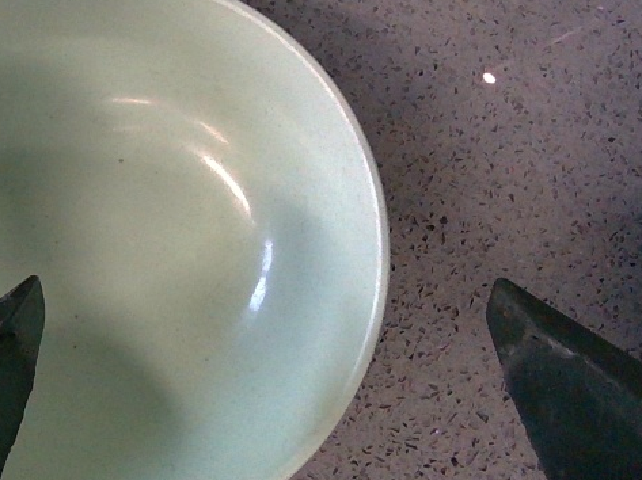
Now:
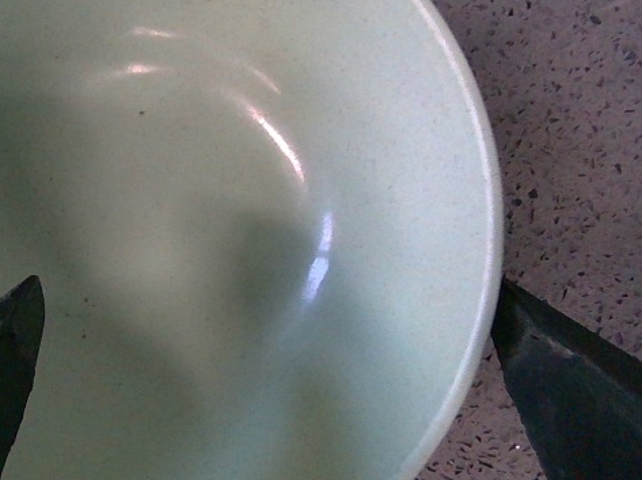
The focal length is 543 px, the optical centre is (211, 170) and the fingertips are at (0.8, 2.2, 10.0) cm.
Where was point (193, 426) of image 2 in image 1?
[166, 418]
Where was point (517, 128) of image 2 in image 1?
[429, 166]
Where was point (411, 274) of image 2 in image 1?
[333, 286]
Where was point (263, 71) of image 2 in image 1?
[219, 126]
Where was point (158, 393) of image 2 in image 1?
[138, 393]
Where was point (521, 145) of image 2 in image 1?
[433, 181]
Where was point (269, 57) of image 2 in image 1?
[222, 116]
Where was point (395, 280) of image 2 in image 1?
[322, 291]
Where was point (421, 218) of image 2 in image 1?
[338, 242]
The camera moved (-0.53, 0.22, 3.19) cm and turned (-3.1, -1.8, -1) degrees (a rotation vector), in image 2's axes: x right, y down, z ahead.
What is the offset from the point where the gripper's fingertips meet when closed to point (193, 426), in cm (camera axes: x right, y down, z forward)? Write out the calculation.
Match in image 1: (166, 418)
Lens distortion: small
With the camera's turn undone = (166, 418) rotated by (3.1, 1.8, 1) degrees = (180, 382)
Disparity in y = 382 - 426 = -44 px
Pixels from centre = 382 - 170 = 212 px
Depth = (focal length · move down - pixels from centre · move ahead) / disparity = (543 · 0.22 - 212 · 3.19) / (-44) = (119.46 - 676.28) / (-44) = -556.82 / (-44) = 12.7 cm
Right of the camera = (x - centre x) · depth / focal length = (193 - 211) · 12.7 / 543 = -0.4 cm
Down from the camera = (y - centre y) · depth / focal length = (426 - 170) · 12.7 / 543 = 6.0 cm
From the fingertips = (right, down, depth) - fingertips = (-0.4, 6.0, 12.7) - (0.8, 2.2, 10.0) = (-1.2, 3.8, 2.7) cm
Is that point where the fingertips would close? no
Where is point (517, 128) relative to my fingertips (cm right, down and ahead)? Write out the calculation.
Match in image 1: (429, 166)
Lens distortion: small
With the camera's turn undone = (429, 166) rotated by (3.1, 1.8, 1) degrees = (450, 140)
Disparity in x = 450 - 517 = -67 px
Pixels from centre = 450 - 211 = 239 px
Depth = (focal length · move right - pixels from centre · move ahead) / disparity = (543 · (-0.53) - 239 · 3.19) / (-67) = (-287.79 - 762.41) / (-67) = -1050.2 / (-67) = 15.7 cm
Right of the camera ≈ 9.0 cm
Down from the camera ≈ -1.2 cm
From the fingertips = (right, down, depth) - fingertips = (9.0, -1.2, 15.7) - (0.8, 2.2, 10.0) = (8.2, -3.4, 5.7) cm
Is that point where the fingertips would close? no
